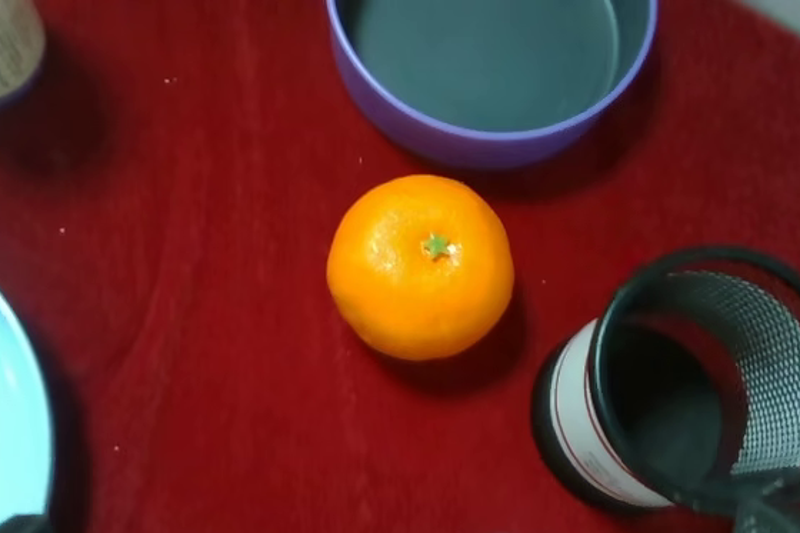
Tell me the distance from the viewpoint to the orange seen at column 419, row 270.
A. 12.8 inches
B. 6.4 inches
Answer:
A
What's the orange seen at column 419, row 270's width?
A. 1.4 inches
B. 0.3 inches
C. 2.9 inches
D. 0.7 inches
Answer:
C
